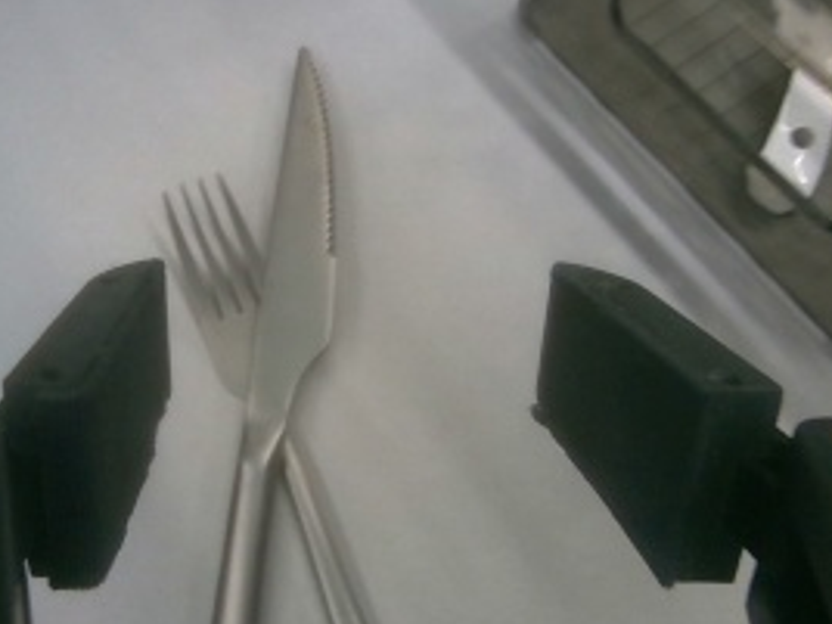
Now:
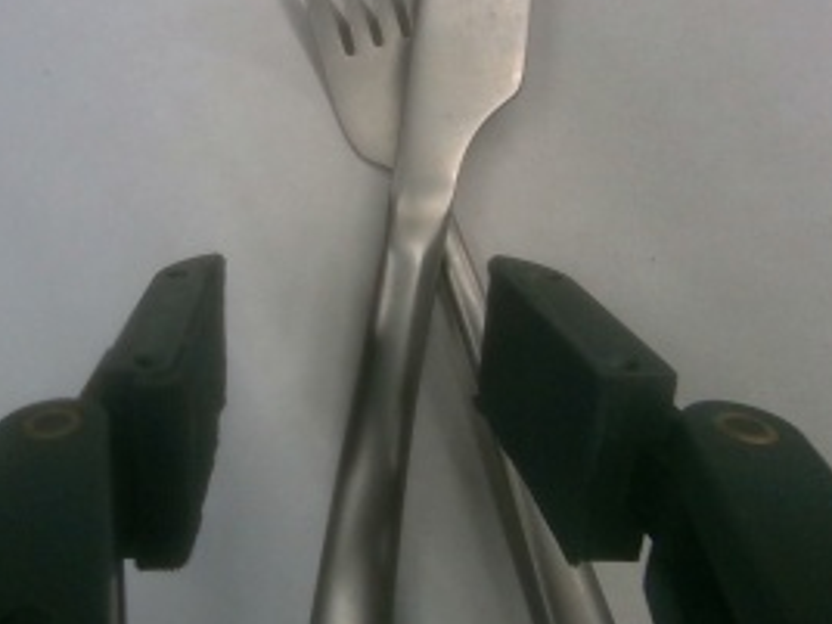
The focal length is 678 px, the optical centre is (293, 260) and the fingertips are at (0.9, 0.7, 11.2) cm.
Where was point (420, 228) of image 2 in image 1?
[265, 440]
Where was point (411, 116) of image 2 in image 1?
[260, 358]
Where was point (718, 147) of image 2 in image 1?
[470, 375]
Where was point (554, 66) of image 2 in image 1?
[358, 320]
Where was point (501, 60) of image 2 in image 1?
[321, 315]
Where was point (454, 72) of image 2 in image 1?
[290, 325]
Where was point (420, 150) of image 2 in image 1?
[267, 379]
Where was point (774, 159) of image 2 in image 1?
[506, 383]
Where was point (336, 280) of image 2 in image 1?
[211, 482]
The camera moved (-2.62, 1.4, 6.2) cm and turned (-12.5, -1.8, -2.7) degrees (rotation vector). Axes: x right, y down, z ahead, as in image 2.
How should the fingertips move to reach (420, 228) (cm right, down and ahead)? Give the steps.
Same point in image 1: (265, 440)
Lens distortion: small
Corrected for the turn = (265, 440) rotated by (12.5, 1.8, 2.7) degrees = (282, 287)
Shift in x = 282 - 420 = -138 px
Pixels from centre = 282 - 293 = -11 px
Depth = (focal length * move right - pixels from centre * move ahead) / shift = (678 * (-2.62) - (-11) * 6.2) / (-138) = (-1776.36 - (-68.2)) / (-138) = -1708.16 / (-138) = 12.4 cm
Right of the camera = (x - centre x) * depth / focal length = (420 - 293) * 12.4 / 678 = 2.3 cm
Down from the camera = (y - centre y) * depth / focal length = (228 - 260) * 12.4 / 678 = -0.6 cm
Offset = (right, down, depth) - fingertips = (2.3, -0.6, 12.4) - (0.9, 0.7, 11.2) = (1.4, -1.3, 1.2) cm
Between the fingers? maybe
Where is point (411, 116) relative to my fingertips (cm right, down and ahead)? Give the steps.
Same point in image 1: (260, 358)
Lens distortion: small
Corrected for the turn = (260, 358) rotated by (12.5, 1.8, 2.7) degrees = (281, 208)
Shift in x = 281 - 411 = -130 px
Pixels from centre = 281 - 293 = -12 px
Depth = (focal length * move right - pixels from centre * move ahead) / shift = (678 * (-2.62) - (-12) * 6.2) / (-130) = (-1776.36 - (-74.4)) / (-130) = -1701.96 / (-130) = 13.1 cm
Right of the camera = (x - centre x) * depth / focal length = (411 - 293) * 13.1 / 678 = 2.3 cm
Down from the camera = (y - centre y) * depth / focal length = (116 - 260) * 13.1 / 678 = -2.8 cm
Offset = (right, down, depth) - fingertips = (2.3, -2.8, 13.1) - (0.9, 0.7, 11.2) = (1.4, -3.5, 1.9) cm
Between the fingers? no
